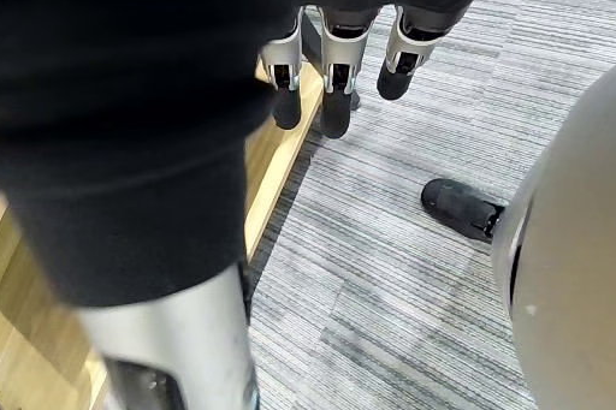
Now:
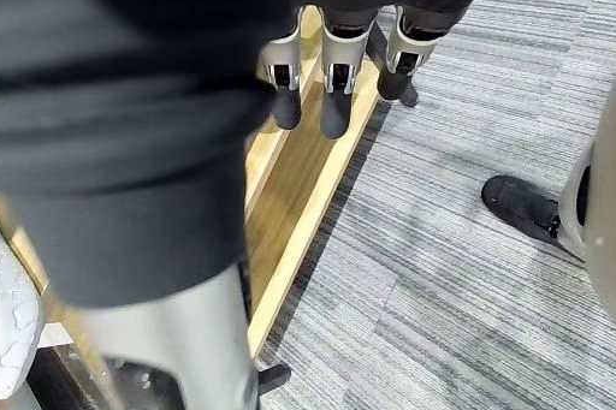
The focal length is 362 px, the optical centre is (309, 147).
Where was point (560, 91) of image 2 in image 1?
[491, 96]
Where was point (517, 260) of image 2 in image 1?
[455, 260]
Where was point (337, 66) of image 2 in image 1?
on the gripper
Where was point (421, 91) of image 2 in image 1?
[364, 95]
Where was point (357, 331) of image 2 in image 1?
[304, 340]
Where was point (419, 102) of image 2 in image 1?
[361, 106]
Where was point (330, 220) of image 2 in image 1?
[274, 227]
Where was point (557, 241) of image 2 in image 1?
[492, 240]
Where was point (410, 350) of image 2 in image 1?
[357, 356]
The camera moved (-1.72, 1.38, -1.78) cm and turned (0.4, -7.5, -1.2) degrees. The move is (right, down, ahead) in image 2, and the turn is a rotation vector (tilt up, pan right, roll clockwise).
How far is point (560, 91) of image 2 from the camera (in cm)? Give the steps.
Match in image 1: (491, 96)
Lens distortion: small
Without the rotation = (491, 96) rotated by (-0.4, 7.5, 1.2) degrees = (556, 99)
Parallax in y = 99 - 91 = 8 px, too small to triangulate
Estimated depth ≈ 52.6 cm
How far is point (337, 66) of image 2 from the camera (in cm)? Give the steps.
Match in image 1: it moves with the camera, so can't triangulate
Estimated depth ≈ 14.8 cm
